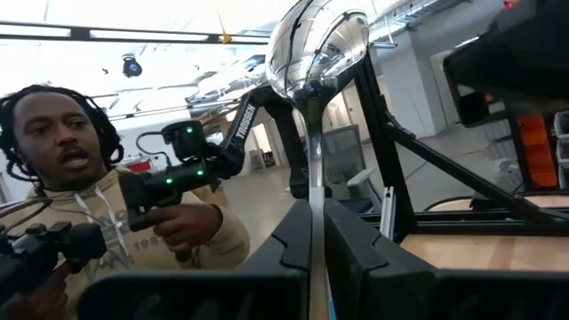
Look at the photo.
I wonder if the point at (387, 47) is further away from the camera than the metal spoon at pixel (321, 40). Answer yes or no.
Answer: yes
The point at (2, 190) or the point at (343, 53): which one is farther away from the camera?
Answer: the point at (2, 190)
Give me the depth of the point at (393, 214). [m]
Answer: roughly 0.585 m
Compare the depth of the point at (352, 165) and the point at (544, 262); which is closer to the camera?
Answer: the point at (544, 262)
